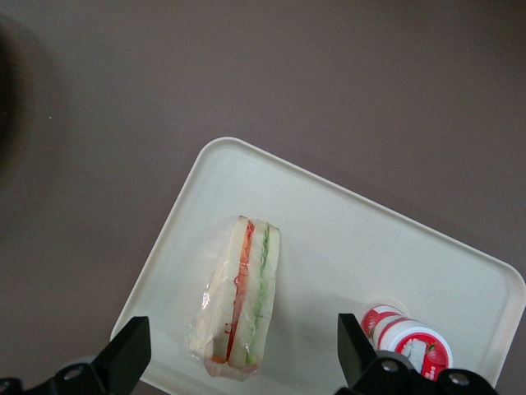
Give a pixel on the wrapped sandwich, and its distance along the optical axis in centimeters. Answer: (239,300), 25cm
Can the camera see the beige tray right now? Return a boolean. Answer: True
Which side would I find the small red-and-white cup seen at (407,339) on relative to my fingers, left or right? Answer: Right.
